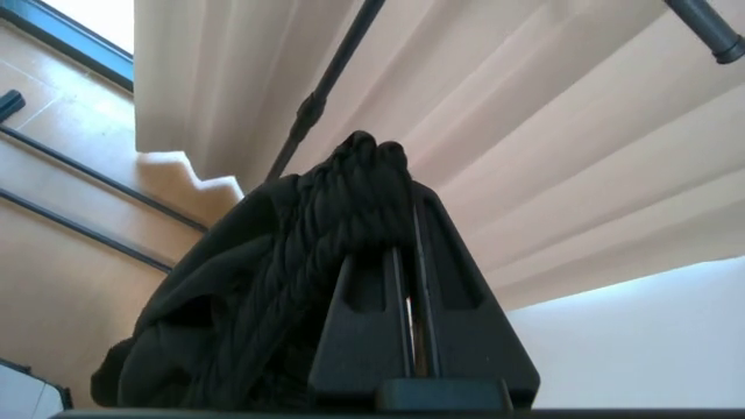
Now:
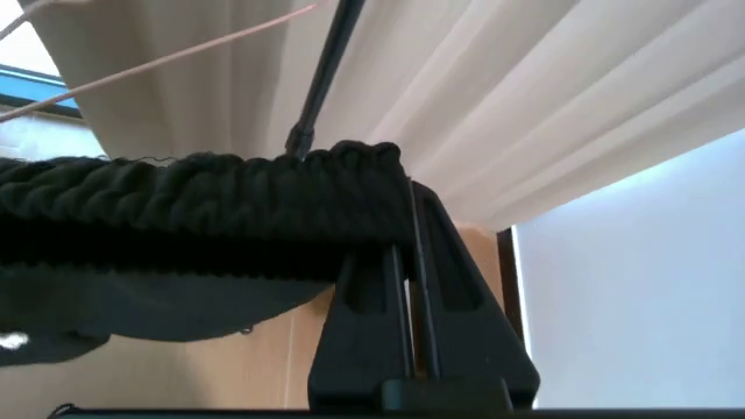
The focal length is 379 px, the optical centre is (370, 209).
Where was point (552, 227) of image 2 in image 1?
[527, 325]
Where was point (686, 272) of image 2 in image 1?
[647, 394]
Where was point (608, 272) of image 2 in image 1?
[571, 380]
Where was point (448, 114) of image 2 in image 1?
[458, 162]
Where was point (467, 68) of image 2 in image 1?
[484, 118]
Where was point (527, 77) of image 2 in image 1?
[534, 144]
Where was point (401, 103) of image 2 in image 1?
[420, 136]
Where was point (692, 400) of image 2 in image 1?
out of view
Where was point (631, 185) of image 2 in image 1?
[611, 299]
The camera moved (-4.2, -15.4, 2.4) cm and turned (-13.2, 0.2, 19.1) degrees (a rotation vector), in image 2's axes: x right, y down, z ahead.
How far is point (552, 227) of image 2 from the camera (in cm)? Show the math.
Same point in image 1: (527, 325)
Lens distortion: small
With the camera's turn undone = (527, 325) rotated by (13.2, -0.2, -19.1) degrees = (536, 181)
Disparity in y = 181 - 227 = -46 px
Pixels from centre = 181 - 209 = -28 px
Depth = (focal length * move down - pixels from centre * move ahead) / disparity = (379 * (-15.4) - (-28) * 2.4) / (-46) = (-5836.6 - (-67.2)) / (-46) = -5769.4 / (-46) = 125.4 cm
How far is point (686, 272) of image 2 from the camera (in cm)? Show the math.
Same point in image 1: (647, 394)
Lens distortion: small
With the camera's turn undone = (647, 394) rotated by (13.2, -0.2, -19.1) degrees = (659, 205)
Disparity in y = 205 - 272 = -67 px
Pixels from centre = 205 - 209 = -4 px
Depth = (focal length * move down - pixels from centre * move ahead) / disparity = (379 * (-15.4) - (-4) * 2.4) / (-67) = (-5836.6 - (-9.6)) / (-67) = -5827 / (-67) = 87.0 cm
